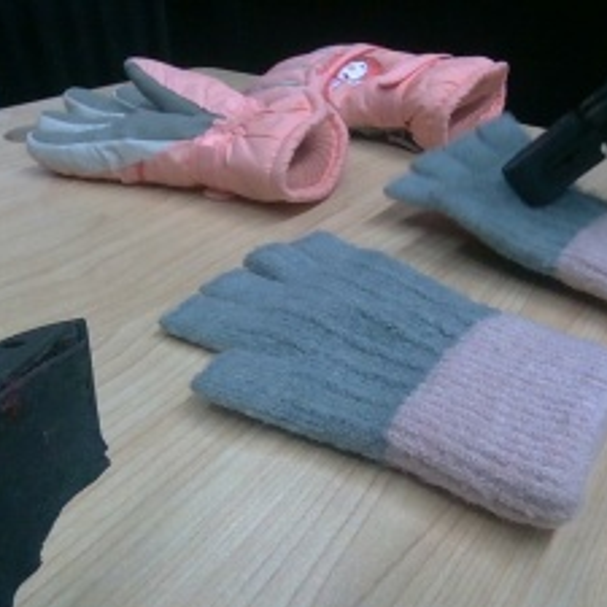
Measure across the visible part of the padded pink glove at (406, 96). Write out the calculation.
Physical span: about 18.1 cm
Edge pixels: (261, 80), (500, 107)
Span in the image = sqrt((500 - 261)^2 + (107 - 80)^2) = 241 px
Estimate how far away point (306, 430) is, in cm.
17.5
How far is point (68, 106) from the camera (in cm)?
40.0
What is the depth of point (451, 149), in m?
0.32
